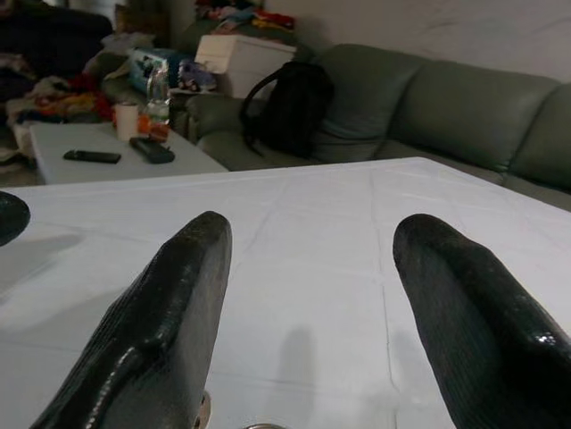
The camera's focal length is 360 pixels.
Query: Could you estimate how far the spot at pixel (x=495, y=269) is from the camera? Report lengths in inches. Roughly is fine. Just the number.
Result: 3
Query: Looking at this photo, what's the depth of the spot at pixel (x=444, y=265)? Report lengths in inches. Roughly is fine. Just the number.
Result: 3
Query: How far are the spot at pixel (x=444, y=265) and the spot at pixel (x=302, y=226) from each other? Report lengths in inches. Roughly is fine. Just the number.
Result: 11
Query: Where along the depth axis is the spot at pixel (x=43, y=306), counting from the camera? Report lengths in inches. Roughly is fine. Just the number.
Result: 8
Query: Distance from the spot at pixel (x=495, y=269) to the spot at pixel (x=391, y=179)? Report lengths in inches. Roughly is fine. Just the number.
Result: 20
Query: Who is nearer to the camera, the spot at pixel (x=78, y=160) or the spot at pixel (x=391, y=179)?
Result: spot at pixel (x=391, y=179)
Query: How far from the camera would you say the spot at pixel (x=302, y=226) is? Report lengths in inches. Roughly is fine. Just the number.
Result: 14
